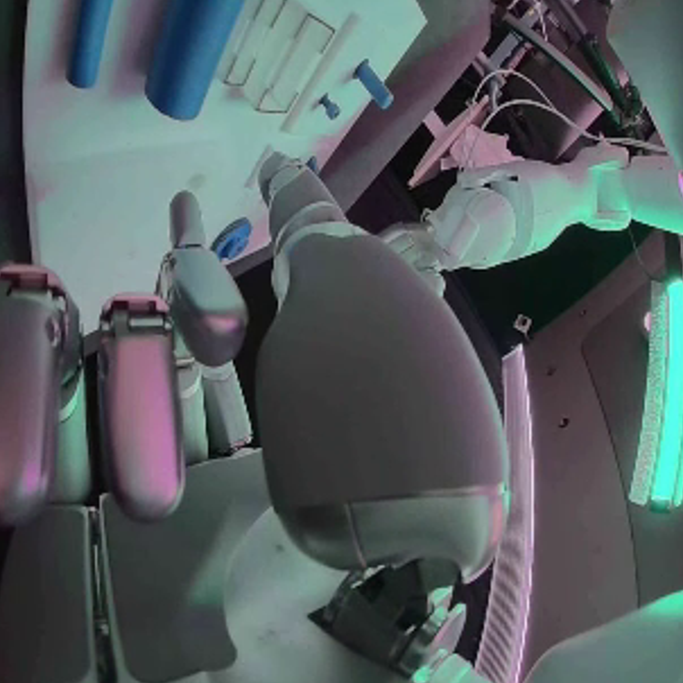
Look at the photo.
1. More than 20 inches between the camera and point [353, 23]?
No.
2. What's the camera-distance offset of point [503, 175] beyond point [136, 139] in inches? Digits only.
10.3
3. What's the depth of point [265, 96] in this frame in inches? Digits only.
7.0
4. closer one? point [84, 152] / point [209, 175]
point [84, 152]
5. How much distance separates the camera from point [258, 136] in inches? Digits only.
9.2
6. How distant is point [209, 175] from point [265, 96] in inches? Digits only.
3.2
